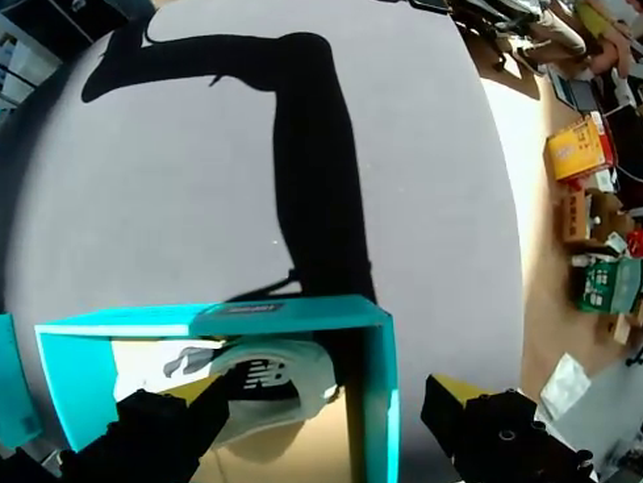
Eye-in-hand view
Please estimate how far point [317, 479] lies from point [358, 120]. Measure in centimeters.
approx 48.4cm
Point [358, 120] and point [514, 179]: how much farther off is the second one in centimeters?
by 75.1cm
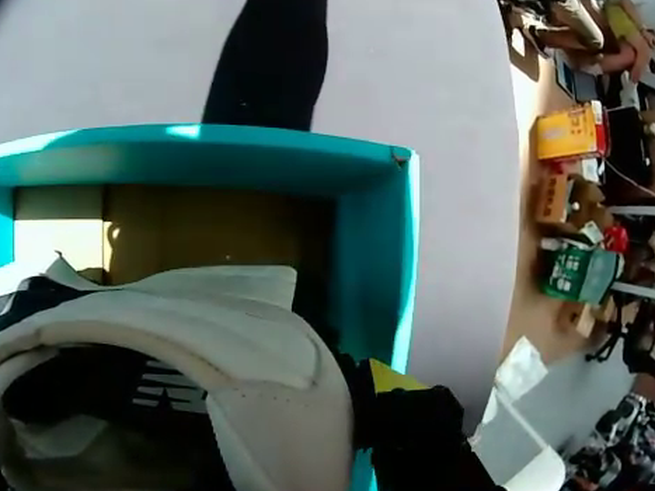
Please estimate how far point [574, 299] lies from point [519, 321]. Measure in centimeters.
approx 35.2cm
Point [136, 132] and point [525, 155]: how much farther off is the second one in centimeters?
by 110.2cm
